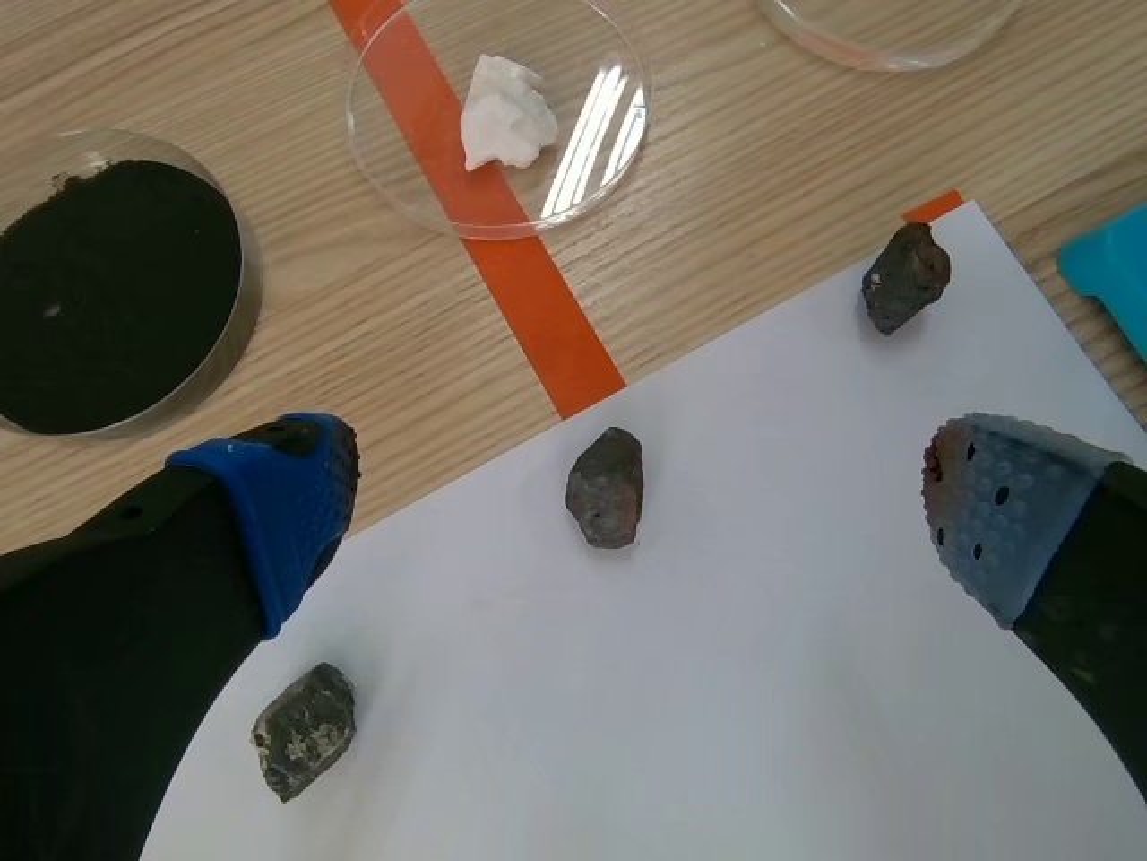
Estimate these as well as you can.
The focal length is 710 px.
Query: If the photo were read like a map with north at the top, which of the orange tape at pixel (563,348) or the dark stone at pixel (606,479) would be further south?
Result: the dark stone
Query: Which has less clearance from the photo's top edge, the orange tape or the dark stone?
Result: the orange tape
